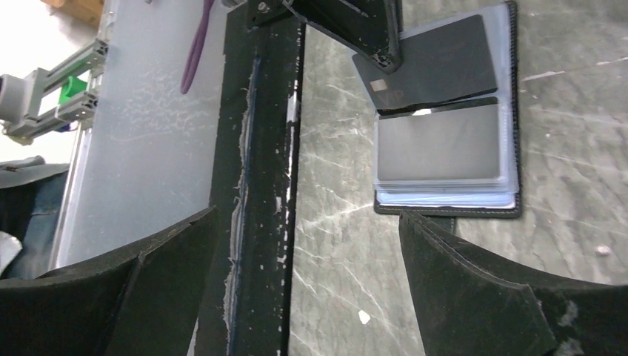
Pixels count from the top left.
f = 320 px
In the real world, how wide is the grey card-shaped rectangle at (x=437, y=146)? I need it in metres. 0.048
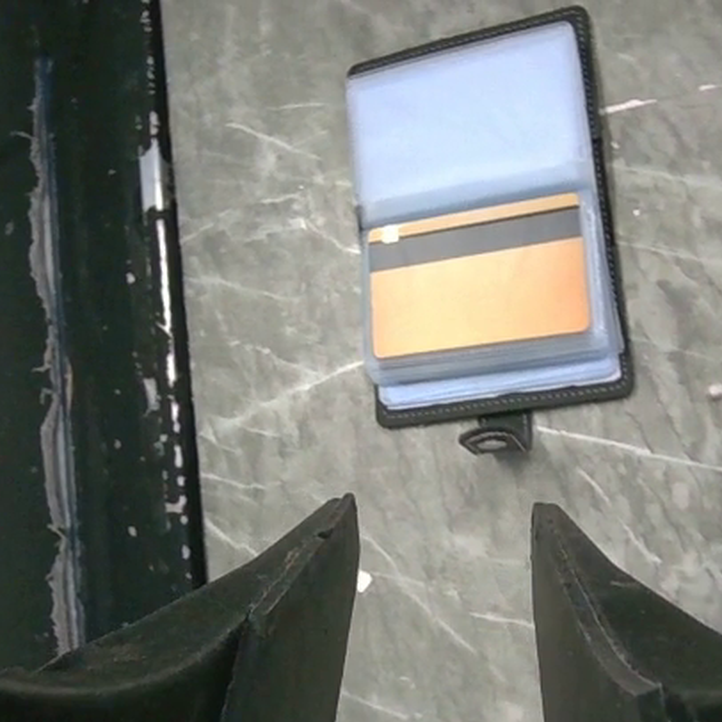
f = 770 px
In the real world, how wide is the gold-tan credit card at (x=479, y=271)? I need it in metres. 0.053
